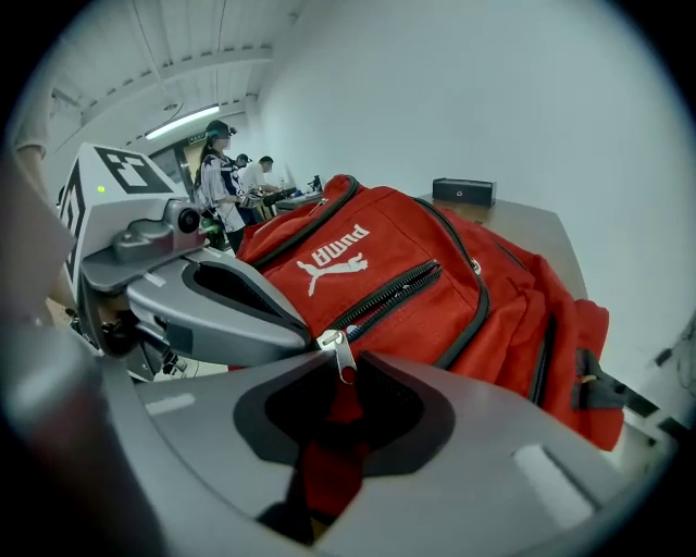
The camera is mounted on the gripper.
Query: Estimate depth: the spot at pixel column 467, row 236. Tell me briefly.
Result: Around 17.8 cm.
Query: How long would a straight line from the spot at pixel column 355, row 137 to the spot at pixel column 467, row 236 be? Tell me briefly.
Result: Close to 130.4 cm.
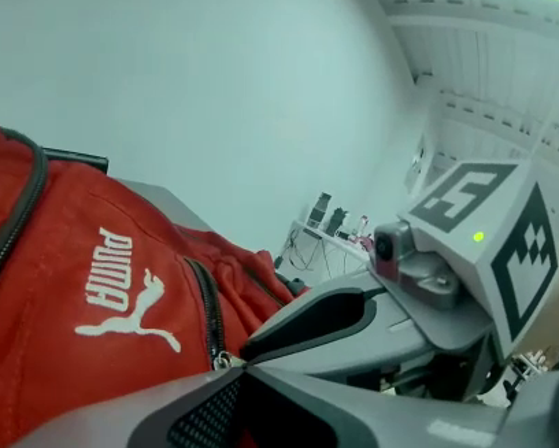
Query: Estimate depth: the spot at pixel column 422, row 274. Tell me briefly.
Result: Around 9.6 cm.
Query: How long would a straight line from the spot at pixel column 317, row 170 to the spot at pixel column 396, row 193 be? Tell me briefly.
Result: Close to 118.2 cm.
